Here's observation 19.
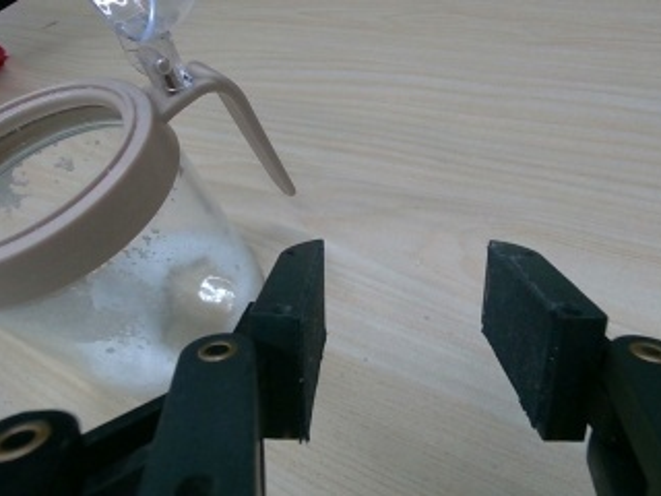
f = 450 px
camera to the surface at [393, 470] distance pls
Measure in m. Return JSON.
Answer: {"result_m": 0.145}
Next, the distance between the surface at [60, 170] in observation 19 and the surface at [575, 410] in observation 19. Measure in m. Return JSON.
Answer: {"result_m": 0.177}
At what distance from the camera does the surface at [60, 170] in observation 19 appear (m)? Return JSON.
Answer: {"result_m": 0.168}
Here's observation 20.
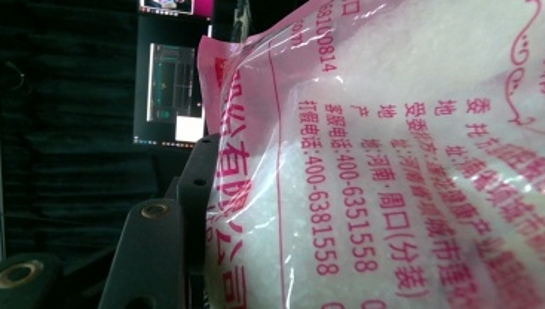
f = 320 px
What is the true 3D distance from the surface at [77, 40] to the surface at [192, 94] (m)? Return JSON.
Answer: {"result_m": 0.803}
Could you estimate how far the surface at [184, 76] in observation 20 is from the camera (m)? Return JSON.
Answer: {"result_m": 1.703}
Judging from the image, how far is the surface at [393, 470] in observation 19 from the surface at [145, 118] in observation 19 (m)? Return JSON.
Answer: {"result_m": 0.133}
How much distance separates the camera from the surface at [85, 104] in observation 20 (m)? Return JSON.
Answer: {"result_m": 1.901}
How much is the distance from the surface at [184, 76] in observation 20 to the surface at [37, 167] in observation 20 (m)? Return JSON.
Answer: {"result_m": 1.139}
